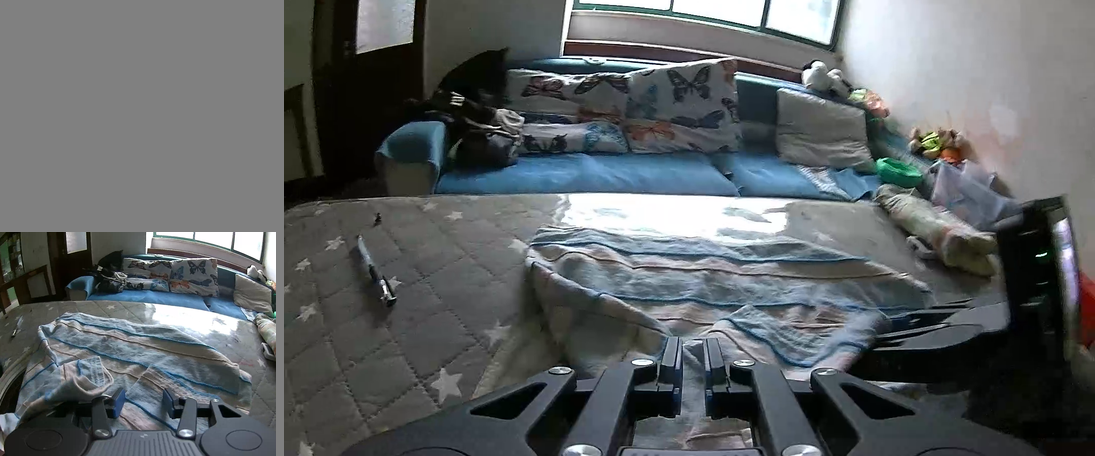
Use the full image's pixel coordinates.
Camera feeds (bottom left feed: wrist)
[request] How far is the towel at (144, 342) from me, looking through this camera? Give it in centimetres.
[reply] about 24.6 centimetres
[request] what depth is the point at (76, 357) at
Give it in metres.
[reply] about 0.224 metres
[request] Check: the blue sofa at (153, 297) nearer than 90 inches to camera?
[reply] yes
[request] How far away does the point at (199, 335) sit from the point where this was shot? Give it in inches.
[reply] about 10.6 inches
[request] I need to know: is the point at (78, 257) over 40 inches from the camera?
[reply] yes
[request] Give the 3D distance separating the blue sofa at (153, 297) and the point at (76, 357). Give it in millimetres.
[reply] about 1153 millimetres
